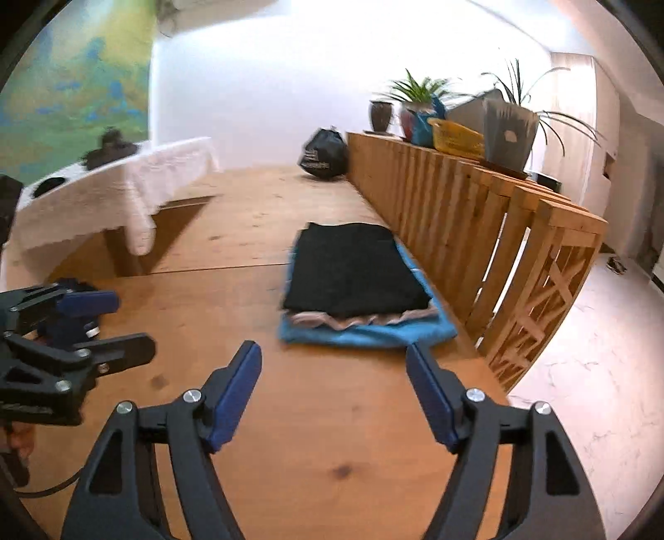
<question>From where this photo was taken, how far away is the point at (311, 311)?
1. 563 millimeters
2. 379 millimeters
3. 836 millimeters
4. 1242 millimeters</question>
<answer>2</answer>
<question>Roughly how much farther back than the point at (536, 281) is the point at (154, 333)?
1. 214 millimeters
2. 100 millimeters</question>
<answer>2</answer>
<question>From where this photo was taken, how far away is the point at (495, 91)?
1. 1502 millimeters
2. 202 millimeters
3. 770 millimeters
4. 395 millimeters</question>
<answer>4</answer>
<question>Under 580 millimeters from the camera, the point at (313, 320)?
1. Yes
2. No</question>
<answer>1</answer>
<question>Is the point at (242, 322) more than 290 millimeters from where the picture was taken?
1. No
2. Yes</question>
<answer>2</answer>
